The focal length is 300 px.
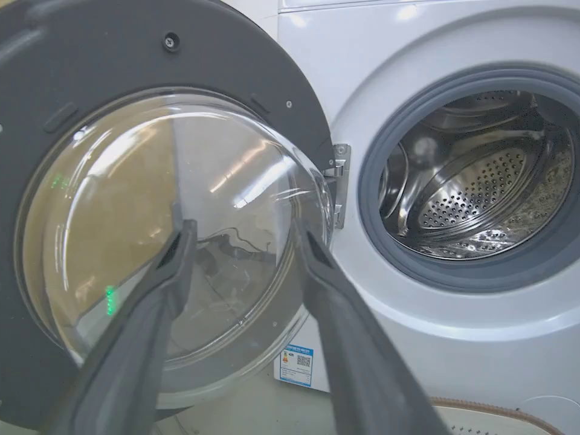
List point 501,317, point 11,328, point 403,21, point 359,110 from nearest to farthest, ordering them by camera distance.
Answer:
point 11,328 < point 403,21 < point 359,110 < point 501,317

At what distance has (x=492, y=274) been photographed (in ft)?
1.652

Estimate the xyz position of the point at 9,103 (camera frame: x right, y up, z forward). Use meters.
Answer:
(-0.198, 0.081, 0.176)

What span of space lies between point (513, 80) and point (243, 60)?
1.145ft

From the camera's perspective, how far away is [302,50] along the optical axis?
412 mm

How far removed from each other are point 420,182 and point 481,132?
176 mm

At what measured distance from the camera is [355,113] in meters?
0.447

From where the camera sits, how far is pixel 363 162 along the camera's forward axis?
0.473 m

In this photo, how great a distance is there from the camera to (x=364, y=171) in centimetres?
47.5

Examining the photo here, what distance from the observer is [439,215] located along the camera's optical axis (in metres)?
0.826

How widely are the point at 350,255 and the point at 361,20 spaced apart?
35.7cm

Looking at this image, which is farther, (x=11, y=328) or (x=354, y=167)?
(x=354, y=167)

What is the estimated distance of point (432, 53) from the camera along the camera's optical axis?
401 millimetres

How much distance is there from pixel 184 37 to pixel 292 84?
131 mm

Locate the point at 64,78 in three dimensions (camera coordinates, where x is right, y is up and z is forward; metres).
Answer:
(-0.168, 0.104, 0.192)

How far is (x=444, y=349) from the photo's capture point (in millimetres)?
544

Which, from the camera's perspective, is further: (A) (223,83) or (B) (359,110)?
(B) (359,110)

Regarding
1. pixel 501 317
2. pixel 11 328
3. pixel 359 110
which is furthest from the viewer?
pixel 501 317

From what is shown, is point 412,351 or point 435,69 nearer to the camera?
point 435,69

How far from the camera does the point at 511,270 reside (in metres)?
0.494

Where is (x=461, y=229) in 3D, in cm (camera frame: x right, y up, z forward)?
(41.0, -3.0, 76.3)

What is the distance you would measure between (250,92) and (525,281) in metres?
0.501

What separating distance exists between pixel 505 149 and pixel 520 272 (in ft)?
1.101
